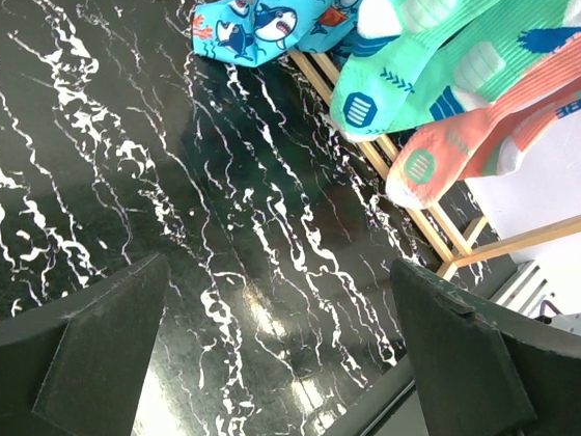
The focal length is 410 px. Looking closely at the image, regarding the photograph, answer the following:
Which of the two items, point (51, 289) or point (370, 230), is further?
point (370, 230)

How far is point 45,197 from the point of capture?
1.279 feet

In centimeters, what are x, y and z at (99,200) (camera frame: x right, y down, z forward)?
(-19.9, -1.8, 41.6)

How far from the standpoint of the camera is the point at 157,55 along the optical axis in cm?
51.6

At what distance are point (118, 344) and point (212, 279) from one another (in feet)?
1.152

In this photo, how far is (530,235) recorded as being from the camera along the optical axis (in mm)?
548

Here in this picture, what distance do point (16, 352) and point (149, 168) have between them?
419 mm

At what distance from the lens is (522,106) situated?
47.7cm

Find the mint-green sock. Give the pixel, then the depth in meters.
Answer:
(439, 56), 0.477 meters

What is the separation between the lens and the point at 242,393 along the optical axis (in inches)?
16.69

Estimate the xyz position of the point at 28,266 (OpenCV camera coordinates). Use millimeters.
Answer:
(-239, 44, 363)

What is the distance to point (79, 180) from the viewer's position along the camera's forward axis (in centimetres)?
41.3

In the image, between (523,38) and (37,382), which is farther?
(523,38)

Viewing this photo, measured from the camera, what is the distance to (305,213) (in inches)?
21.75

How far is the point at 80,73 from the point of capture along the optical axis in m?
0.453

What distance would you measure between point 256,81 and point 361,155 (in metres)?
0.202

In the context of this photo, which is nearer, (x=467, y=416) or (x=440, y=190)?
(x=467, y=416)

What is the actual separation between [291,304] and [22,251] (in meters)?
0.287
